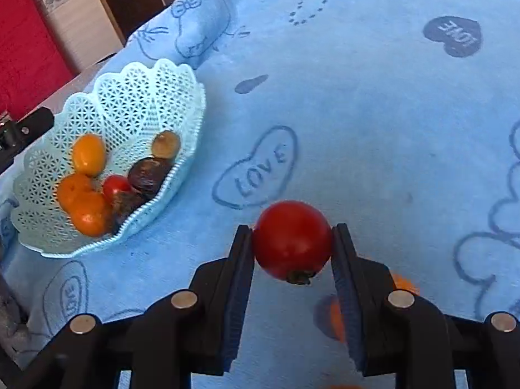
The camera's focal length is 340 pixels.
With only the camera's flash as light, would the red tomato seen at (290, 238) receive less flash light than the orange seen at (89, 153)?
no

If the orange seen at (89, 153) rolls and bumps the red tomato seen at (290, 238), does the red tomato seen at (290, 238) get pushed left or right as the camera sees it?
right

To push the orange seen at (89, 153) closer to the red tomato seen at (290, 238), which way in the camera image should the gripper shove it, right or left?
right

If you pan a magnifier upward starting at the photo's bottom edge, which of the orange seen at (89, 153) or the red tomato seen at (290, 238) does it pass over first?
the red tomato

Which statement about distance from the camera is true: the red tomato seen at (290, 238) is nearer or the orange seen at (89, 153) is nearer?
the red tomato is nearer

